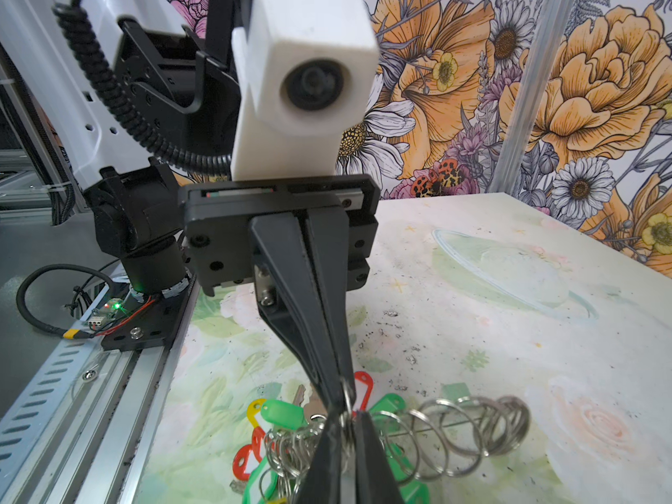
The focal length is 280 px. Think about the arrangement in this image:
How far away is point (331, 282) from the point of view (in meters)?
0.121

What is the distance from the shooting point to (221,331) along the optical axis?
330mm

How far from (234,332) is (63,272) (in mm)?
300

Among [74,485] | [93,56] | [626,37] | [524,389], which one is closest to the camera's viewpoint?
[93,56]

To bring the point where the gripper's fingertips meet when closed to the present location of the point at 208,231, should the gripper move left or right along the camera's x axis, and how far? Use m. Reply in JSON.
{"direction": "left", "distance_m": 0.058}

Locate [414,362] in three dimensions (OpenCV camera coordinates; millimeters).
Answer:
(83, 111, 292)

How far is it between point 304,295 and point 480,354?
0.267 meters

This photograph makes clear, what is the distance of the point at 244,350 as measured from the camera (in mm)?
308

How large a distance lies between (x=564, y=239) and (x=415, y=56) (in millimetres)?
460

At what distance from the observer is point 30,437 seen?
0.772 ft

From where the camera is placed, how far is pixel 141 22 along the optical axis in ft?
0.704

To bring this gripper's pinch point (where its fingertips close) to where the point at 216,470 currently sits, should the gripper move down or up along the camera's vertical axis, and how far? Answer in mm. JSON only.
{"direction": "down", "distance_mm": 101}

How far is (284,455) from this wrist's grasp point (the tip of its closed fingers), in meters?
0.087

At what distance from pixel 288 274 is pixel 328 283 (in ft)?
0.056

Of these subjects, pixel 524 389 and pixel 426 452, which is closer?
pixel 426 452

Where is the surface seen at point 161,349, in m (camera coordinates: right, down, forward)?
(-0.190, 0.100, 0.312)

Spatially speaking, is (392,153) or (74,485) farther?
(392,153)

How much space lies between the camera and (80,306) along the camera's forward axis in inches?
14.45

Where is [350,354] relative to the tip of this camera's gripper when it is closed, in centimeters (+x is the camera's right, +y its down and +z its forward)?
(0.3, -1.7, 1.8)

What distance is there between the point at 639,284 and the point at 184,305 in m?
0.654

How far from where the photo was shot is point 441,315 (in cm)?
35.1

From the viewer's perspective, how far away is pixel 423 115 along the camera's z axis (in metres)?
0.668

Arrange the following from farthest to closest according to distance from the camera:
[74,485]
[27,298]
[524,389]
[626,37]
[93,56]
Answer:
[626,37] > [27,298] > [524,389] > [74,485] > [93,56]

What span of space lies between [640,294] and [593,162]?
0.300 meters

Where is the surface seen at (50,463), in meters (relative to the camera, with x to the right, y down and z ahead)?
(-0.222, 0.153, 0.219)

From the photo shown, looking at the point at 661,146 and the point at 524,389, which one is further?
the point at 661,146

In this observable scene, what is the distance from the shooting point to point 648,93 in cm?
47.6
